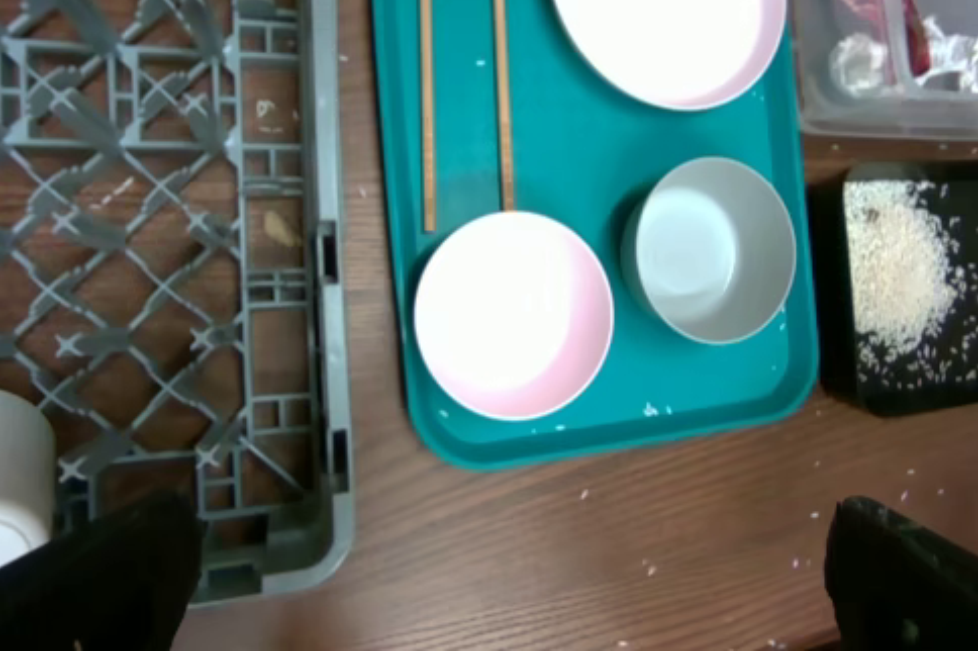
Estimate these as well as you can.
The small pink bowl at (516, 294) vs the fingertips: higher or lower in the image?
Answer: Higher.
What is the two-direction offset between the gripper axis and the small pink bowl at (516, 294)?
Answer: Right 1 mm / down 111 mm.
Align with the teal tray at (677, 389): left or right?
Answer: Right.
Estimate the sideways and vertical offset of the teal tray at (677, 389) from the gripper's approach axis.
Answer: Right 115 mm / down 195 mm.
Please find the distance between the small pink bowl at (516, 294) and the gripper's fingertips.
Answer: 316 mm.
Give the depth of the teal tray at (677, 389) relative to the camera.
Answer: 463 mm.
